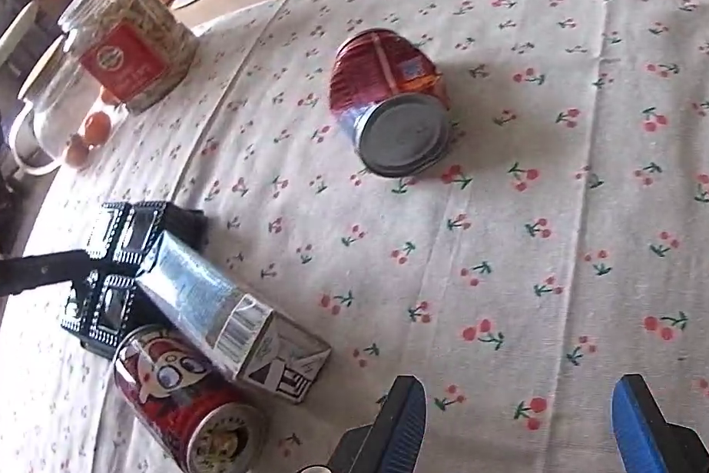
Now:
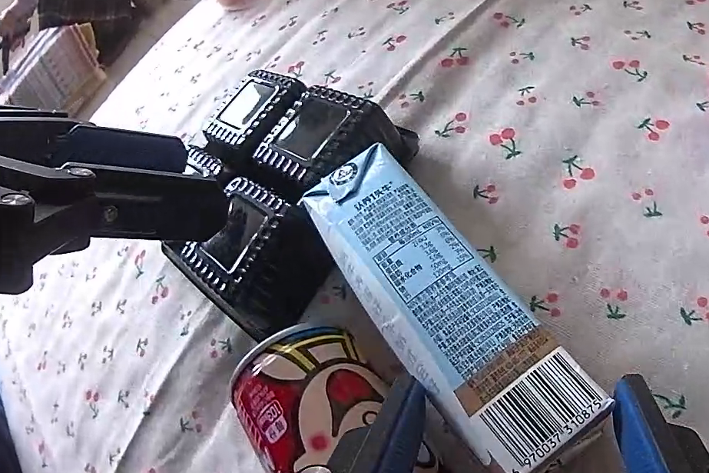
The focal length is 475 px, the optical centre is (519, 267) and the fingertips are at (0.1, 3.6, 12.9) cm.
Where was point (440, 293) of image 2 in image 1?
[193, 293]
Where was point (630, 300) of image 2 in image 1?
[313, 247]
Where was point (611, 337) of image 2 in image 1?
[304, 274]
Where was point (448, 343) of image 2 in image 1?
[199, 315]
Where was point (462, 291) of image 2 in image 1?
[202, 287]
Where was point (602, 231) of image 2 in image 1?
[294, 214]
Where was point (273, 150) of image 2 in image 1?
[122, 252]
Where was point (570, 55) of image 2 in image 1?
[273, 111]
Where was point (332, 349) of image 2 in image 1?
[154, 334]
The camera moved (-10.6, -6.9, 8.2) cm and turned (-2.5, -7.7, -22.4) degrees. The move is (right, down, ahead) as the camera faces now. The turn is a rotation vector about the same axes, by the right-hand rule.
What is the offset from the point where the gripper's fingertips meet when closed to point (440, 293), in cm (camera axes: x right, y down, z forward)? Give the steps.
In image 1: (193, 293)
Lens distortion: too large to triangulate
Depth ≈ 12.7 cm
Right of the camera = (x − centre x) × depth ÷ focal length = (440 − 519) × 12.7 ÷ 475 = -2.1 cm
Down from the camera = (y − centre y) × depth ÷ focal length = (293 − 267) × 12.7 ÷ 475 = 0.7 cm
From the fingertips = (right, down, depth) − fingertips = (-2.1, 0.7, 12.7) − (0.1, 3.6, 12.9) = (-2.2, -2.9, -0.2) cm
Is that point where the fingertips would close? no
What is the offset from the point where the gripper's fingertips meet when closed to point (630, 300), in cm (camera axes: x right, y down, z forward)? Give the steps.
In image 1: (313, 247)
Lens distortion: too large to triangulate
Depth ≈ 17.0 cm
Right of the camera = (x − centre x) × depth ÷ focal length = (630 − 519) × 17.0 ÷ 475 = 4.0 cm
Down from the camera = (y − centre y) × depth ÷ focal length = (300 − 267) × 17.0 ÷ 475 = 1.2 cm
From the fingertips = (right, down, depth) − fingertips = (4.0, 1.2, 17.0) − (0.1, 3.6, 12.9) = (3.9, -2.4, 4.1) cm
Is that point where the fingertips would close? no
